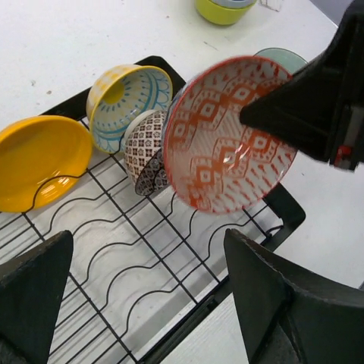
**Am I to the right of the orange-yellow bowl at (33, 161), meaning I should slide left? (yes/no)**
Yes

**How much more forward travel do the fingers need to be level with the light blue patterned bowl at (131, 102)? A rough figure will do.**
27 centimeters

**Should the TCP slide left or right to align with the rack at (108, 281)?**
Left

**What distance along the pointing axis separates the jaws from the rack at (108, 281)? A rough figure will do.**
7 centimeters

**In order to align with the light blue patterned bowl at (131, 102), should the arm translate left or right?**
Left

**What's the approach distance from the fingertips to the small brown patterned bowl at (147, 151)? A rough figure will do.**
14 centimeters

